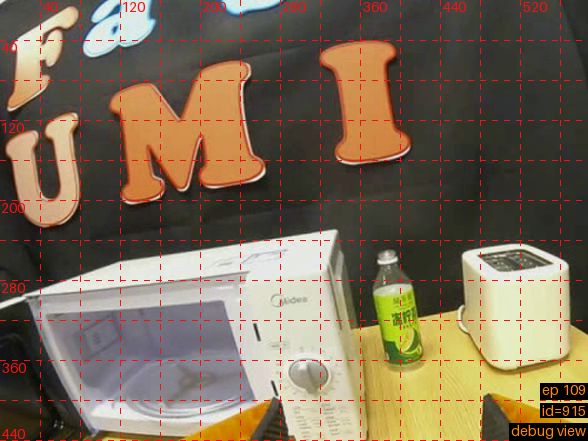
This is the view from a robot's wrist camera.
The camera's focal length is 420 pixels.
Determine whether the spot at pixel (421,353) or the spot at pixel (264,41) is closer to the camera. spot at pixel (421,353)
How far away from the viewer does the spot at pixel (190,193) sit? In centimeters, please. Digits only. 94.4
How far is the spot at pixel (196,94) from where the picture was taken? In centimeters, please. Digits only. 91.5
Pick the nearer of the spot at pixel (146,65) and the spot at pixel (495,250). spot at pixel (495,250)
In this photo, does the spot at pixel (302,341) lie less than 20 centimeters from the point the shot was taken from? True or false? false
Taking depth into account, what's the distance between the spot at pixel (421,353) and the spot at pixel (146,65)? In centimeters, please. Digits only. 97.6
